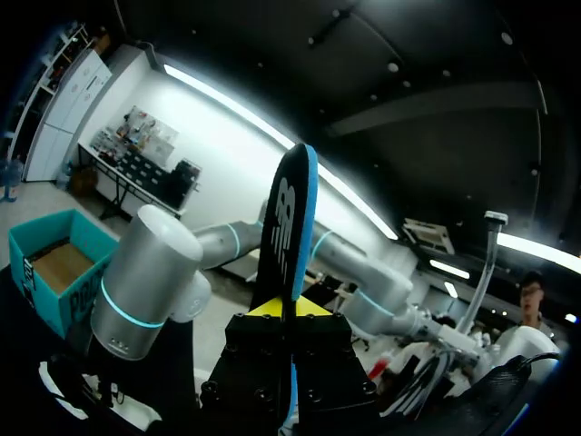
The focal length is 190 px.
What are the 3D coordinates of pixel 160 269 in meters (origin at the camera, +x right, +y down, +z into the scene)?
(-0.127, 0.045, 0.151)

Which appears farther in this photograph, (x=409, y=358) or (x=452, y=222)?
(x=452, y=222)

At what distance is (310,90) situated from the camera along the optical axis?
2439mm

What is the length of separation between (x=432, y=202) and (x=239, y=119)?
12.785 feet

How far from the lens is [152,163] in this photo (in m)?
2.085

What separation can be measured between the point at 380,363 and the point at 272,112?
11.128 feet

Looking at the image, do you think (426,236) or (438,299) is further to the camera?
(438,299)

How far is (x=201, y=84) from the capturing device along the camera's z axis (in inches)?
84.04

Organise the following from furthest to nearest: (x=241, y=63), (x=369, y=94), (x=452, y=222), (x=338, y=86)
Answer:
(x=452, y=222) > (x=241, y=63) > (x=338, y=86) > (x=369, y=94)

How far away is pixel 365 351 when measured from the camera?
2.907 meters

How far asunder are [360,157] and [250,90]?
2.377 metres

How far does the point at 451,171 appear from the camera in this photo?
2.049 metres

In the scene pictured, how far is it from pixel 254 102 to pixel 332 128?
1325mm

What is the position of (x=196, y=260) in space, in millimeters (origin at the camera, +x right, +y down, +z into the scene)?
(-103, 41, 189)

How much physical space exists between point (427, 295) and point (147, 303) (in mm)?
7970

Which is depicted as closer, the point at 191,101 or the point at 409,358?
the point at 409,358

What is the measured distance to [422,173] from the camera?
260.4 cm

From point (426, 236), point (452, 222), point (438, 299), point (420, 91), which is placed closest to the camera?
point (420, 91)

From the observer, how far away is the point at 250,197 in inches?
121.72

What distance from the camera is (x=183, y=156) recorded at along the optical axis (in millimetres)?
2560

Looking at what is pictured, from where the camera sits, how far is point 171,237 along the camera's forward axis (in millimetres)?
162

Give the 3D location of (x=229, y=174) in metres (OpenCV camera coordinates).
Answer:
(-0.985, -0.769, 2.901)

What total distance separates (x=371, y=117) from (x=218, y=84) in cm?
223.3
